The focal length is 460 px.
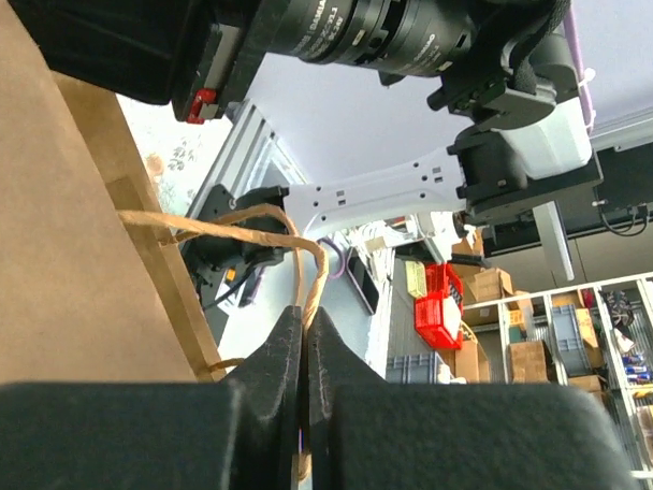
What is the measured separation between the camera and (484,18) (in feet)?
0.692

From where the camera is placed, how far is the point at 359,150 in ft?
2.815

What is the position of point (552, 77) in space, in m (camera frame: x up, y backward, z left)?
(0.086, -0.240, -0.116)

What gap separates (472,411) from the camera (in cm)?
3.3

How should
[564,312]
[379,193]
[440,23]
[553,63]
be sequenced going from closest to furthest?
[440,23], [553,63], [379,193], [564,312]

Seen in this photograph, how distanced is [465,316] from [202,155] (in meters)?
3.944

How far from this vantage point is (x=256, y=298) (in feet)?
2.249

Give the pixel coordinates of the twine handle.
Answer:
[222, 228]

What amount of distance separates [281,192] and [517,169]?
0.250 m

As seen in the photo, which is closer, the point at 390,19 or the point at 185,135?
the point at 390,19

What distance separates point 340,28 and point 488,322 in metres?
4.385

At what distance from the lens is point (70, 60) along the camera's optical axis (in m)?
0.168

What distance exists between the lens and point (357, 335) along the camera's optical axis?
3.071ft

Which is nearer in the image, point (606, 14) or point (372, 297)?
point (606, 14)

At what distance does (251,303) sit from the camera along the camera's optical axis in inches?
26.45

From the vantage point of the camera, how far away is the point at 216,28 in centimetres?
15.5

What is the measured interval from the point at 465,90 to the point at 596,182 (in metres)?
0.258

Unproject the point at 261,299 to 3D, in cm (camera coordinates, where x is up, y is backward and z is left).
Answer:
(-8.2, -69.5, 9.9)
